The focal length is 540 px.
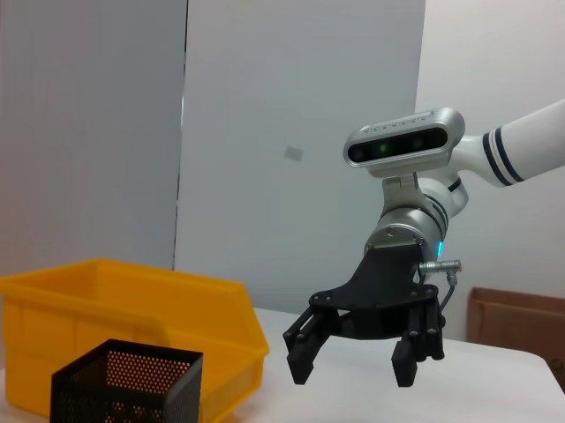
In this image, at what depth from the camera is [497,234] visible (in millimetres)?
2765

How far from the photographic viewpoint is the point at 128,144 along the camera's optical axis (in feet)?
2.568

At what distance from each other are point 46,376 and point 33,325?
4.7cm

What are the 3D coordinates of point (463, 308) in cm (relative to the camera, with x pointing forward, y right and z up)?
(281.7, 97.6, -49.3)

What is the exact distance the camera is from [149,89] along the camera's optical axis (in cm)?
82.5

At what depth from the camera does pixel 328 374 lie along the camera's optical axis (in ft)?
2.104

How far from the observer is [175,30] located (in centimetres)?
88.3

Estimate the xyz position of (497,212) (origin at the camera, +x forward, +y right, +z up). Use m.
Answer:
(2.749, 1.122, 0.008)

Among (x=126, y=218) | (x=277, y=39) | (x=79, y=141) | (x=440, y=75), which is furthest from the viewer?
(x=440, y=75)

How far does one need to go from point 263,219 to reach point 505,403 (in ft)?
1.592

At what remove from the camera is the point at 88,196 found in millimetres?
704

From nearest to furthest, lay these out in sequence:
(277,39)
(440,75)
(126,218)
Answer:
(126,218) → (277,39) → (440,75)

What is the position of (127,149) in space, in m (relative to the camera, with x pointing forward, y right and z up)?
(0.781, -0.215, 0.094)

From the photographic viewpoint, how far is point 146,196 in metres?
0.848

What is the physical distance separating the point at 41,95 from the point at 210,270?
448 millimetres

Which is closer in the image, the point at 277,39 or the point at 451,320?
the point at 277,39

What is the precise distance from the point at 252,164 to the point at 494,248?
86.04 inches

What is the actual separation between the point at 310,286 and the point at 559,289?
7.416ft

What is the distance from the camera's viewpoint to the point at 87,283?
22.93 inches

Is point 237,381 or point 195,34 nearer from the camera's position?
point 237,381

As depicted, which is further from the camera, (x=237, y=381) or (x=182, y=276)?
(x=182, y=276)

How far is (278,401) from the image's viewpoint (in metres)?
0.562

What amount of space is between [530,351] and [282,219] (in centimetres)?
202.2
